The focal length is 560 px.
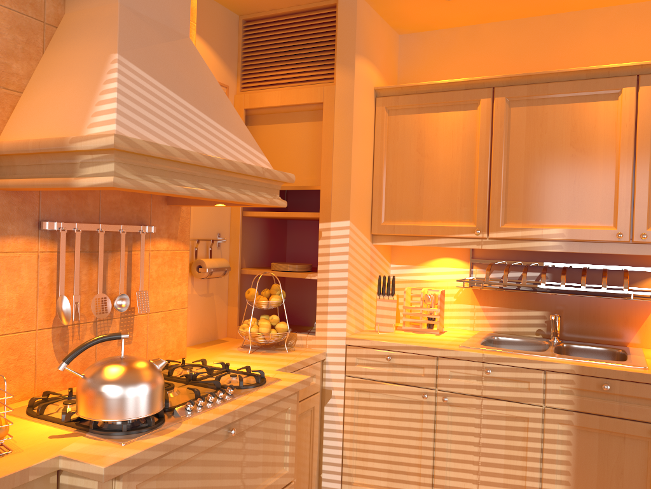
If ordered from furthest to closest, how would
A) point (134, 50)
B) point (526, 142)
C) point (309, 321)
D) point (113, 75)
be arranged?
point (309, 321) → point (526, 142) → point (134, 50) → point (113, 75)

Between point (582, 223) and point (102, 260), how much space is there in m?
2.00

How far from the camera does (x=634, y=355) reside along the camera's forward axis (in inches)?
95.9

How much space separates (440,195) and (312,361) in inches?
40.2

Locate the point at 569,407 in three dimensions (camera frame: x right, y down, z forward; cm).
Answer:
(98, 66, 227)

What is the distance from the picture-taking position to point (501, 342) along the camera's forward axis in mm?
2819

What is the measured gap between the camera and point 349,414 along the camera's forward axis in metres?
2.70

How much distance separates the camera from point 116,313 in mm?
2143

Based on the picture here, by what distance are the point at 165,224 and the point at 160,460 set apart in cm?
110

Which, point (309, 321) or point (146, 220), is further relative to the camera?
point (309, 321)

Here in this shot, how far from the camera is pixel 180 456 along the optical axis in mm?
1595

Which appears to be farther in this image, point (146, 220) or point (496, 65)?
point (496, 65)

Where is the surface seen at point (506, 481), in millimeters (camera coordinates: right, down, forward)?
(767, 1001, 2391)

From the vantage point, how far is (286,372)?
90.4 inches

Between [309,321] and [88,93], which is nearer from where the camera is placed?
[88,93]

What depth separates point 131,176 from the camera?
4.95 ft

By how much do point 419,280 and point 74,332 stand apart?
1.85 meters

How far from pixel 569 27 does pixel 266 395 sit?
2.32m

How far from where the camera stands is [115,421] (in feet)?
4.98

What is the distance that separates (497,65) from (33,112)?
2269 millimetres

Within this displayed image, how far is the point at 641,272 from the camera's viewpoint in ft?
8.80

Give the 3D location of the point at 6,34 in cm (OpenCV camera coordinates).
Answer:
(-97, -64, 172)

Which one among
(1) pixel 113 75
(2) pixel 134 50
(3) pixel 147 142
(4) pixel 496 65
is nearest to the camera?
(3) pixel 147 142
